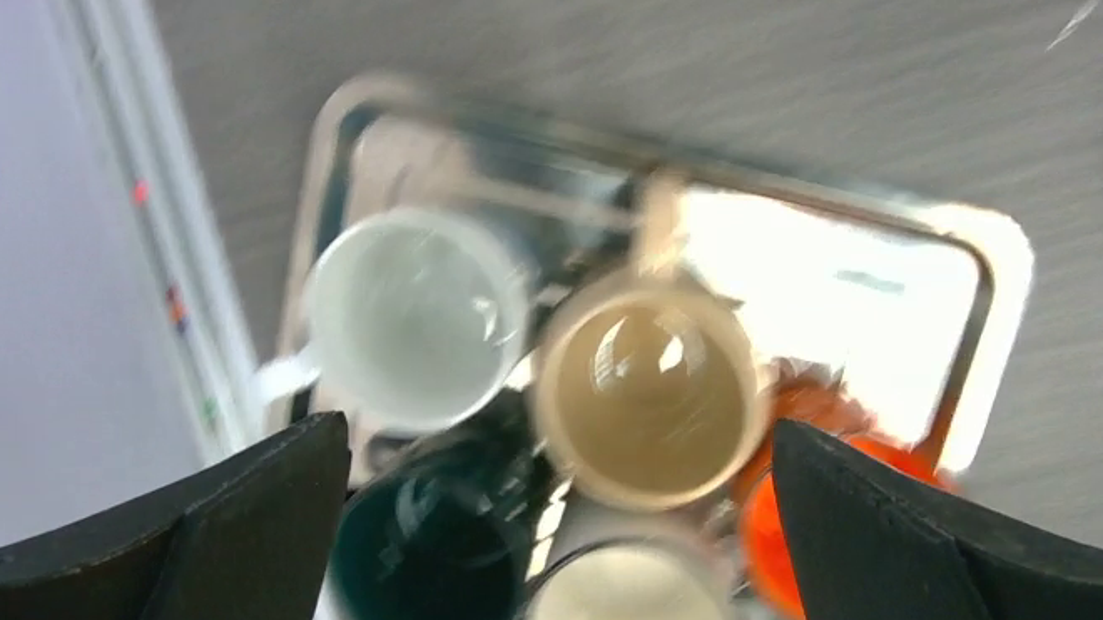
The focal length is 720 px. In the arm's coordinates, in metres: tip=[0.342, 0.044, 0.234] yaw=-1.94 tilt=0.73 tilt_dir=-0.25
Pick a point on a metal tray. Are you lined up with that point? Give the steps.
Metal tray: at (864, 276)
Where the gripper would land, going straight down: (600, 334)
Gap right in the image ≈ 0.124 m
Gap up in the image ≈ 0.019 m
Image right, in the arm's axes = (cos(yaw), sin(yaw)) = (cos(-1.94), sin(-1.94)) = (-0.361, -0.933)
Image up, in the arm's axes = (-sin(yaw), cos(yaw)) = (0.933, -0.361)
Move = gap right × image right + gap up × image up = 0.124 × (-0.361, -0.933) + 0.019 × (0.933, -0.361) = (-0.027, -0.123) m
Goal = tip + move = (0.342, 0.044) + (-0.027, -0.123) = (0.315, -0.079) m
Distance to move = √((-0.027)² + (-0.123)²) = 0.126 m
Lined up (within 0.02 m)? 0.126 ≥ 0.02, so no
